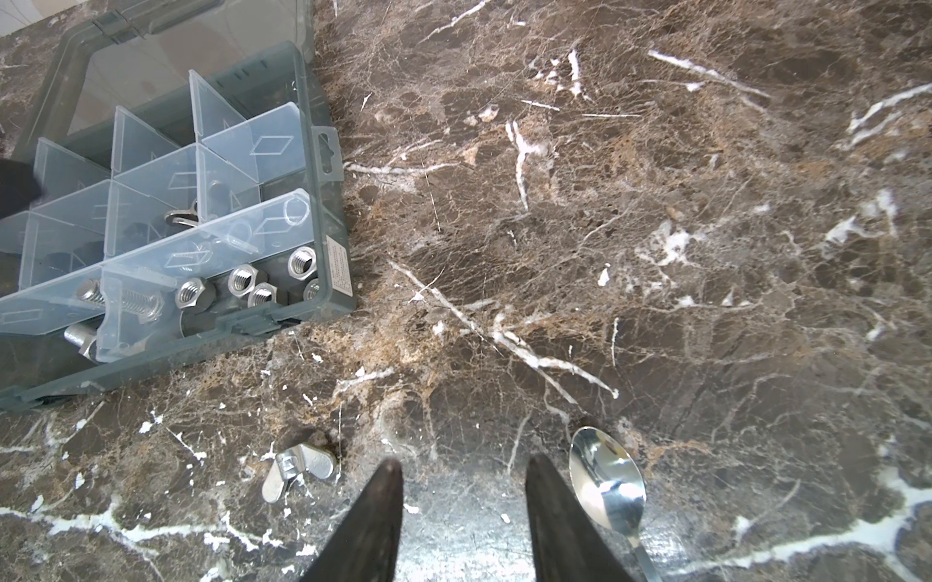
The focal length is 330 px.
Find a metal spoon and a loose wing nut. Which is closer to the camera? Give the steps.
Metal spoon: at (607, 479), depth ≈ 17.3 cm
Loose wing nut: at (297, 466), depth ≈ 20.3 cm
Compare the depths: 17.3 < 20.3
Answer: metal spoon
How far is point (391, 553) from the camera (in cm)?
8.2
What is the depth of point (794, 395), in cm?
17.8
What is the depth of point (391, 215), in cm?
25.1
